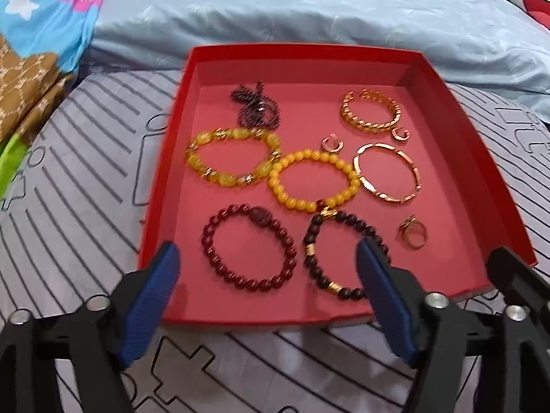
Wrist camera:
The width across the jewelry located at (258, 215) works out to 5.4 cm.
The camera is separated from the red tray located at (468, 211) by 20.3 cm.
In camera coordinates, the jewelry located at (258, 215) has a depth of 20.2 cm.
